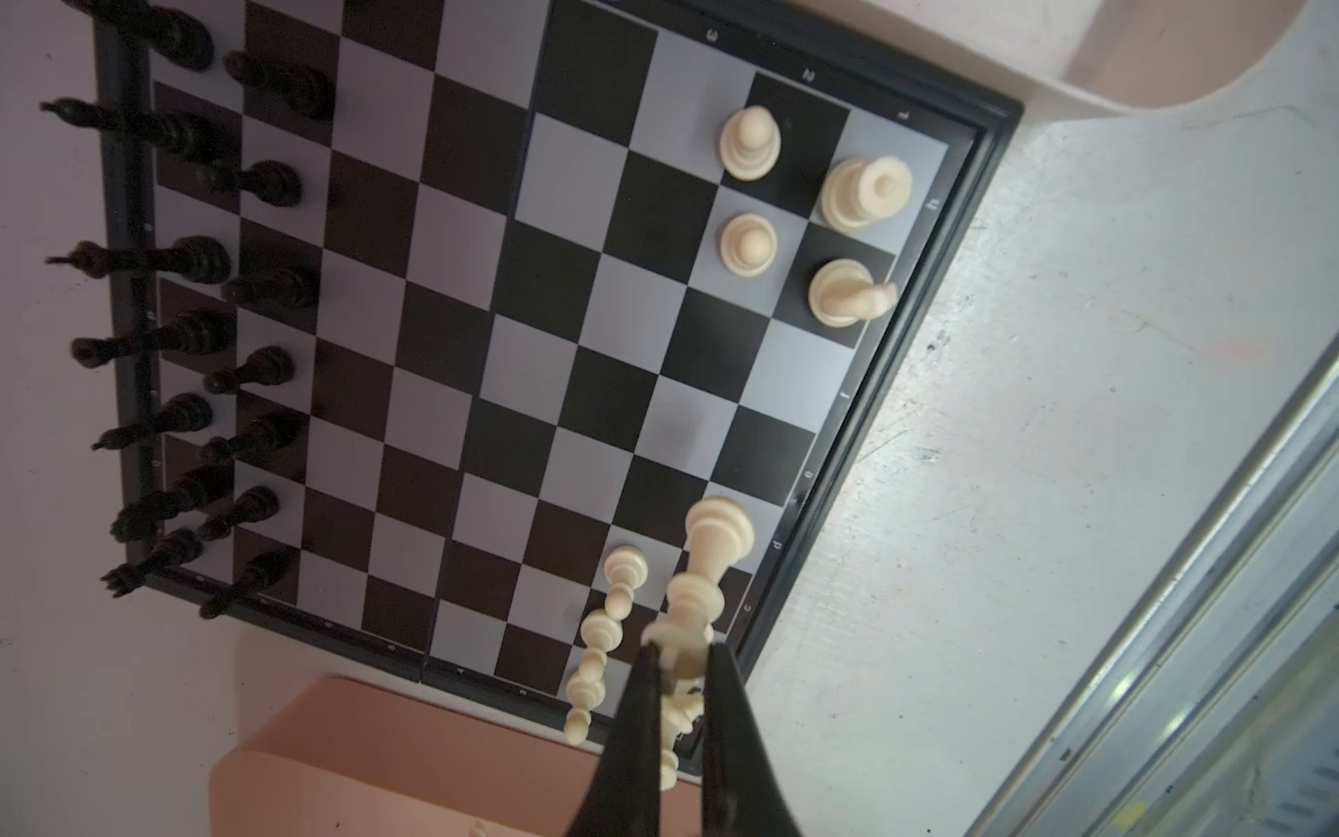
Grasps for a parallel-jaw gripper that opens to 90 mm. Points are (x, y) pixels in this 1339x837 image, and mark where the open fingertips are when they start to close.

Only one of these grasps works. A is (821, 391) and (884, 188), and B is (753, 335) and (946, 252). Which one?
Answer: B

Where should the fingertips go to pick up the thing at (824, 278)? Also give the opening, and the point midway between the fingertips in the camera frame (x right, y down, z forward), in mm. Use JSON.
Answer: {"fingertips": [[790, 292], [905, 293]], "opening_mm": 31, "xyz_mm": [49, -32, 131]}

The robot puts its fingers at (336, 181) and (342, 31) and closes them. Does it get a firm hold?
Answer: No

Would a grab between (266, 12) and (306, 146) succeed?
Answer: Yes

